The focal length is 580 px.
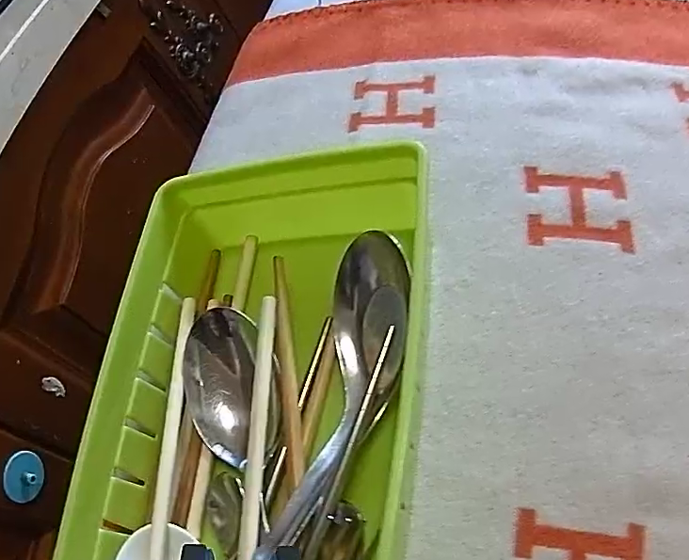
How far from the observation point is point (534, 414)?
0.637ft

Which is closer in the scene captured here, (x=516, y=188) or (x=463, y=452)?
(x=463, y=452)

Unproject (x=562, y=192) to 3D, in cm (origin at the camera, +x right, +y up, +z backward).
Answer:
(9.6, 4.2, -24.2)

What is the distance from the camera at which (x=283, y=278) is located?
23.6cm

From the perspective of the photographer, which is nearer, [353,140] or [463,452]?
[463,452]

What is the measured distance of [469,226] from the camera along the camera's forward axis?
24.6cm

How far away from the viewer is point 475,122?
279 millimetres

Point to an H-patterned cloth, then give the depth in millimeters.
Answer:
[680,344], 191 millimeters

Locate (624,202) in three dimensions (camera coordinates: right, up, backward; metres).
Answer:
(0.122, 0.040, -0.230)

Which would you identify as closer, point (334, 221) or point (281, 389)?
point (281, 389)

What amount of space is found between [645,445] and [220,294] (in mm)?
190

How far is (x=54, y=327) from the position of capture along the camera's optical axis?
14.75 inches

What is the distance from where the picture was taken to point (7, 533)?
0.314m

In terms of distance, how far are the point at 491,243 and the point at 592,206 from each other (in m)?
0.050

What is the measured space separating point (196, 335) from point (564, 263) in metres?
0.151

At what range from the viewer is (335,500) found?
0.173 meters

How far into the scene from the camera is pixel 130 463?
0.667 ft

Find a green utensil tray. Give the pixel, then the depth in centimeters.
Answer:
[310, 181], 23.8 centimeters

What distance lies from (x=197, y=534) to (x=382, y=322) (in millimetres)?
105
